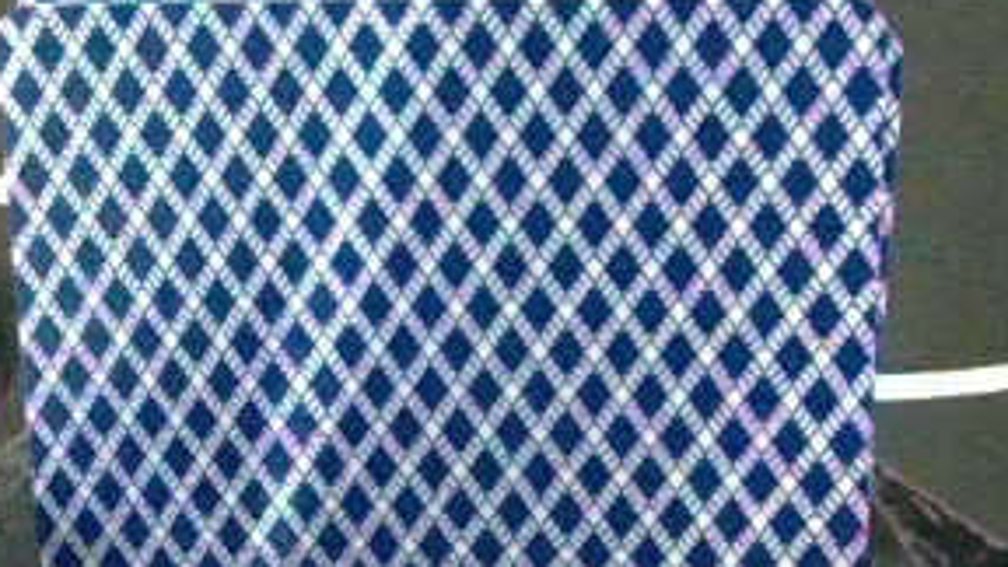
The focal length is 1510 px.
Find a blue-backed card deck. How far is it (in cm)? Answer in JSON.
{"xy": [453, 229], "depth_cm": 10.7}
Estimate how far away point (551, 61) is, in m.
0.105
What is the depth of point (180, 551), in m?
0.115
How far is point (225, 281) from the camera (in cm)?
11.0
